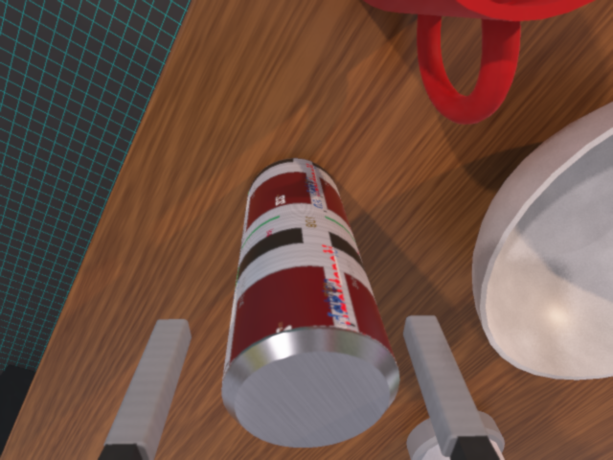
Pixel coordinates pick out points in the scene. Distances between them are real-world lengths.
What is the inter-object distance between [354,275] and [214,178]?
119 mm

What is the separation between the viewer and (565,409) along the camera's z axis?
36.3 centimetres

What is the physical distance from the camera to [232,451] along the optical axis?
35.8 centimetres

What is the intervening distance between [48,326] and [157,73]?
0.88m

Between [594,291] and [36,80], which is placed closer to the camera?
[594,291]

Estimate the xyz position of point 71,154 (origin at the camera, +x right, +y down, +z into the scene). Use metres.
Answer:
(-0.565, -0.181, 0.891)

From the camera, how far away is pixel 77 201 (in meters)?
0.95

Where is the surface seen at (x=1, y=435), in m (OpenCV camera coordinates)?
(-0.891, 0.600, 1.084)

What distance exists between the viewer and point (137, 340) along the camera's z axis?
27.3 cm

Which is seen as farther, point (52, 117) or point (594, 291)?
point (52, 117)

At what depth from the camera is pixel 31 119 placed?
2.765ft

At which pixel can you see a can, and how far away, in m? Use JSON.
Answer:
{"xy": [304, 317], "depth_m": 0.101}

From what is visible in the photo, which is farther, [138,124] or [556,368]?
[138,124]

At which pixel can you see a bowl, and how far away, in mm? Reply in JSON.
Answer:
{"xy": [553, 256], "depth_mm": 254}

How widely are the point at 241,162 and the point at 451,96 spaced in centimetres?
11.3

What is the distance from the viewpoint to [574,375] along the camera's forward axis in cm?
22.9

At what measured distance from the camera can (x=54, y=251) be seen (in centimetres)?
102.6

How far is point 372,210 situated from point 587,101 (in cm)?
13.1

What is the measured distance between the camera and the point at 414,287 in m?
0.27
